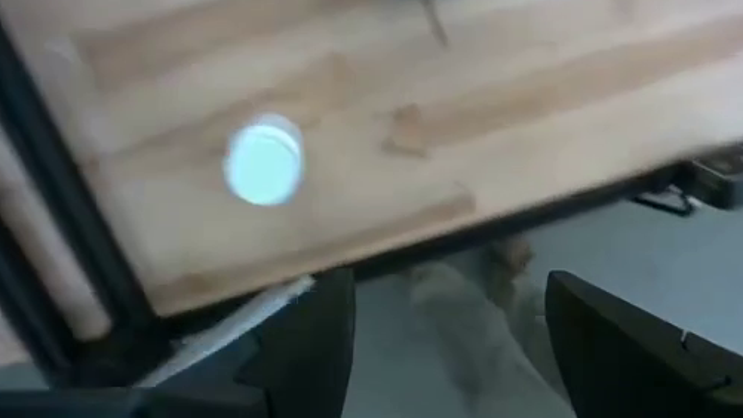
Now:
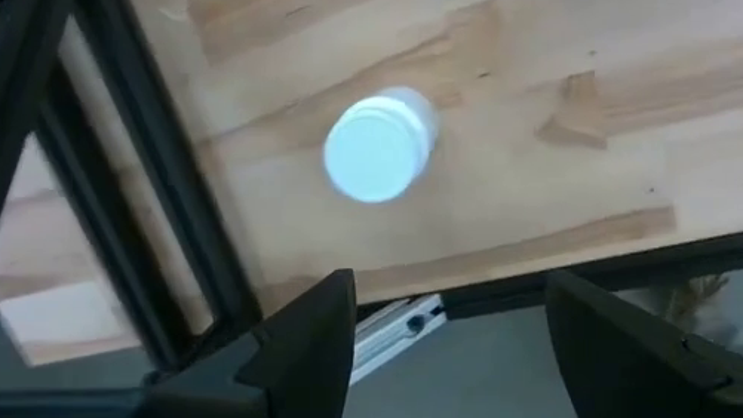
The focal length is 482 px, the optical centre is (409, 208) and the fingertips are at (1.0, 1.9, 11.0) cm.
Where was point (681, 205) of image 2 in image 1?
[480, 194]
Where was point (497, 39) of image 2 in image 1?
[346, 80]
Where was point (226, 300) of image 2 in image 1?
[125, 304]
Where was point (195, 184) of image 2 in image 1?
[84, 199]
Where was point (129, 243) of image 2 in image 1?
[13, 260]
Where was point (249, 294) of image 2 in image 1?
[143, 296]
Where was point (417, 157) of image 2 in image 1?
[296, 171]
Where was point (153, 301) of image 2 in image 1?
[42, 314]
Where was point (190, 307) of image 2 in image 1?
[74, 316]
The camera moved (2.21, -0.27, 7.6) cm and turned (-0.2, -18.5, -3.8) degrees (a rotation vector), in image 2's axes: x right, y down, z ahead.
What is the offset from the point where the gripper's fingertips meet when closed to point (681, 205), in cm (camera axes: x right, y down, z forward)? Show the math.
Same point in image 1: (480, 194)
Lens distortion: small, but there's too little parallax to triangulate reliably
Depth by eye ≈ 23.6 cm
Right of the camera ≈ 13.5 cm
Down from the camera ≈ -0.1 cm
From the fingertips = (right, down, depth) − fingertips = (13.5, -0.1, 23.6) − (1.0, 1.9, 11.0) = (12.5, -2.0, 12.6) cm
Is that point where the fingertips would close? no
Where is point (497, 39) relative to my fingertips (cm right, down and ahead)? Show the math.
Same point in image 1: (346, 80)
Lens distortion: small
Without the rotation = (346, 80) rotated by (0.2, 18.5, 3.8) degrees = (512, 78)
Shift in y = 78 − 39 = 39 px
Pixels from centre = 78 − 208 = -130 px
Depth = (focal length × move down − pixels from centre × move ahead) / shift = (482 × (-0.27) − (-130) × 7.6) / 39 = (-130.14 − (-988)) / 39 = 857.86 / 39 = 22.0 cm
Right of the camera = (x − centre x) × depth / focal length = (497 − 409) × 22.0 / 482 = 4.0 cm
Down from the camera = (y − centre y) × depth / focal length = (39 − 208) × 22.0 / 482 = -7.7 cm
From the fingertips = (right, down, depth) − fingertips = (4.0, -7.7, 22.0) − (1.0, 1.9, 11.0) = (3.0, -9.6, 11.0) cm
Is that point where the fingertips would close? no
